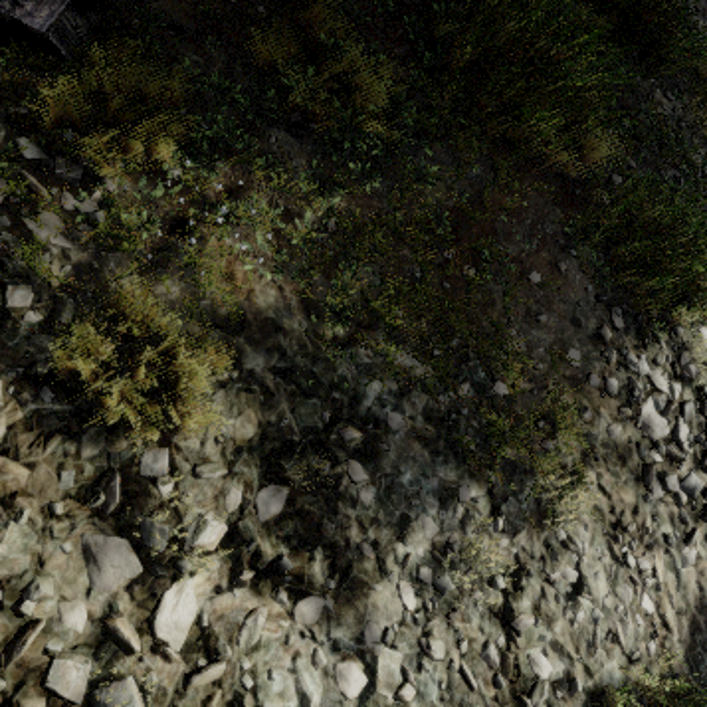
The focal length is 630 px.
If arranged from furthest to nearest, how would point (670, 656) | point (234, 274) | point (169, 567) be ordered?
point (670, 656), point (234, 274), point (169, 567)

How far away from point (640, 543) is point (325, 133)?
3.78 m

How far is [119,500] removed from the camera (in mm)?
3203

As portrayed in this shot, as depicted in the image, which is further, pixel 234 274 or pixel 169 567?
pixel 234 274

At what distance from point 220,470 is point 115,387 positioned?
704 mm

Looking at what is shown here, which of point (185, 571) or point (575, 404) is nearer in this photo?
point (185, 571)

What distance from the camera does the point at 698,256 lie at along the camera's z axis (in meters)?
5.19

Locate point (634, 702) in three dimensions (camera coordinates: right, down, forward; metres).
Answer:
(1.83, 2.22, 4.59)

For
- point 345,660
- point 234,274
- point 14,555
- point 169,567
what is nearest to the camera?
point 14,555

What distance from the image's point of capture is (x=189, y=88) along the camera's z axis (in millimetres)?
4092

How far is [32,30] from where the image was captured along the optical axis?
3364 millimetres

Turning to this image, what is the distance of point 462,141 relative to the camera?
4.86m

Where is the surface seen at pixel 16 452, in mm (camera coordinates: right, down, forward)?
(-1561, 433, 3012)

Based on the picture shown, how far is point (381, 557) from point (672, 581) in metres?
2.47

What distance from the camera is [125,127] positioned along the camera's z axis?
372 cm

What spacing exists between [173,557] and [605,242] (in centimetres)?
422

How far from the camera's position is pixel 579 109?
204 inches

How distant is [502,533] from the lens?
4386mm

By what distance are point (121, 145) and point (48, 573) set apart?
2.17m

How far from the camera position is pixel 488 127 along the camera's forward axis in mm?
4977

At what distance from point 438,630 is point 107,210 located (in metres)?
3.09

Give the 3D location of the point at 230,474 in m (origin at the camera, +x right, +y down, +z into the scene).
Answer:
(-0.66, 0.62, 3.54)

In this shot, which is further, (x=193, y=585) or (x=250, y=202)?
(x=250, y=202)
